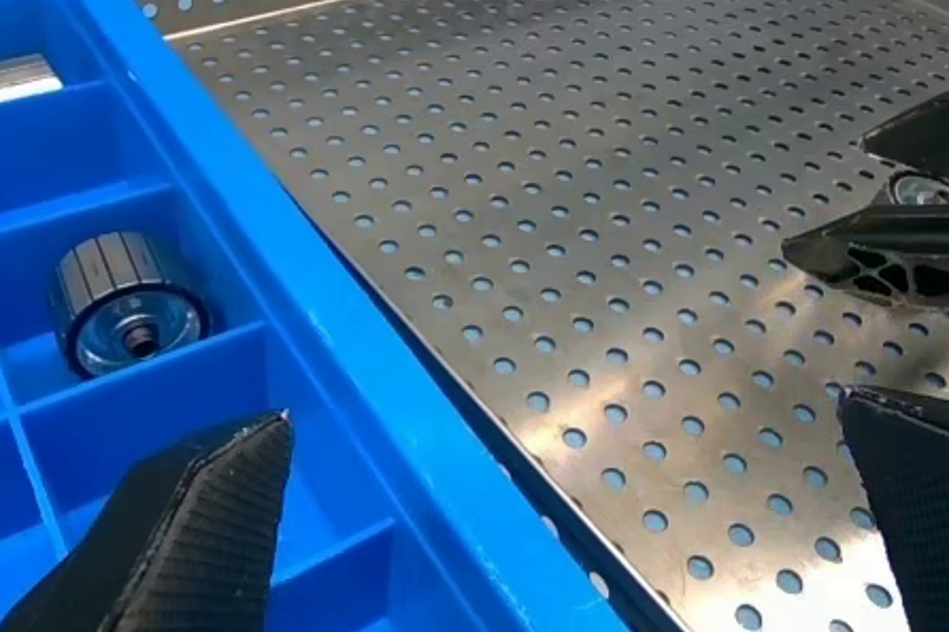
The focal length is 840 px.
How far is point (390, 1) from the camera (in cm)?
39.4
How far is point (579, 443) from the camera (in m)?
0.224
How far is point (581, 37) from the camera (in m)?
0.383
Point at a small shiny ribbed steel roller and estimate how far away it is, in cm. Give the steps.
Location: (128, 305)
Edges: (56, 321), (188, 274)
Apparent size = √((188 - 56)² + (321 - 274)²) = 140 px
Actual size ≈ 3.0 cm
Depth = focal length × actual size / apparent size = 840 × 3.0 / 140 = 18.0 cm
